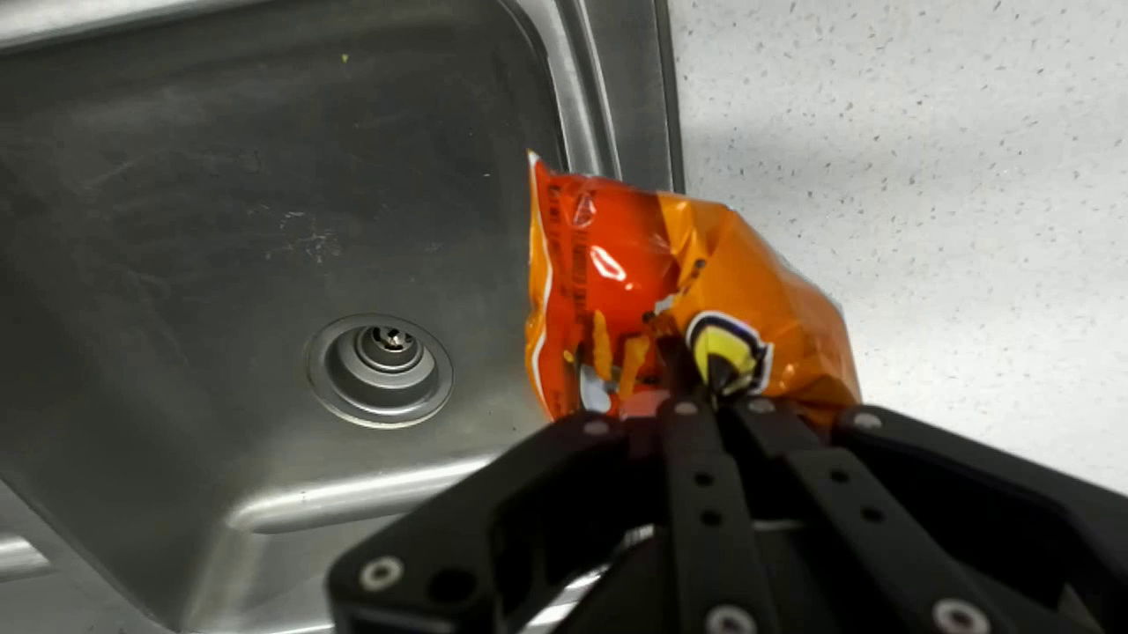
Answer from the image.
Input: If you average the pixel positions of the snack packet at (652, 265) and the drain at (377, 362), is the result to the right or left of the snack packet at (652, 265)?
Output: left
Input: Suppose the snack packet at (652, 265) was accidentally set down in the drain at (377, 362)'s spot. To return it, should it go right or left in this view?
Output: right
Input: If pixels are streamed from the bottom row upward, does the snack packet at (652, 265) arrive after the drain at (377, 362)?
Output: yes
Input: If the drain at (377, 362) and the snack packet at (652, 265) were towed in a line straight toward the camera, would the drain at (377, 362) be in front?
Output: no
